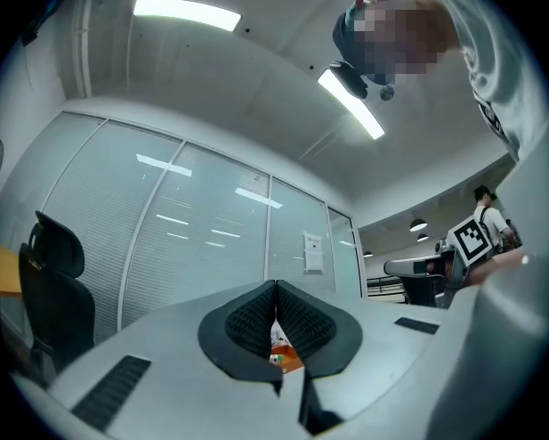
- Depth reading at pixel <251, 189>?
1. 5.06 metres 2. 1.55 metres 3. 2.81 metres
- 2
- Could you figure out which of pixel <192, 148> and pixel <282, 134> is farther away?
1. pixel <282, 134> 2. pixel <192, 148>
- 1
- Of pixel <324, 191> and pixel <165, 300>, which one is farther from the camera?
1. pixel <165, 300> 2. pixel <324, 191>
- 2
- is pixel <220, 272> behind pixel <223, 114> depth-wise
1. No 2. Yes
- 1
- Find the real distance, not the image one, between pixel <324, 191> and pixel <220, 272>.
1. 2.26 metres 2. 3.36 metres 3. 4.99 metres
- 1
- Kindly provide the distance between pixel <192, 148> and pixel <223, 114>.
1. 1.01 metres 2. 1.91 metres
- 1
